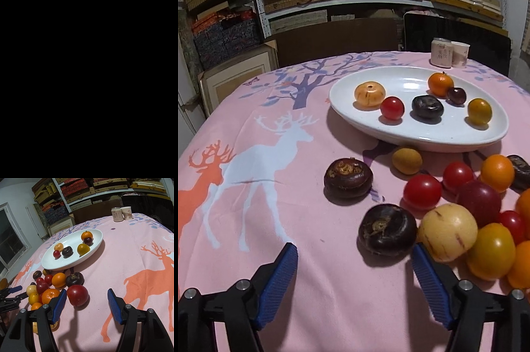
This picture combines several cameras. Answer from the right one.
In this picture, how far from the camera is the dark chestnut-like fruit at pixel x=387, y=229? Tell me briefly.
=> It's 4.9 in away.
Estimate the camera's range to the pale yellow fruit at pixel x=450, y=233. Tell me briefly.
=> Depth: 4.0 in.
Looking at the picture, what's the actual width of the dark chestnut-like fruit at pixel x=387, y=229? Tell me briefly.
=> 1.6 in
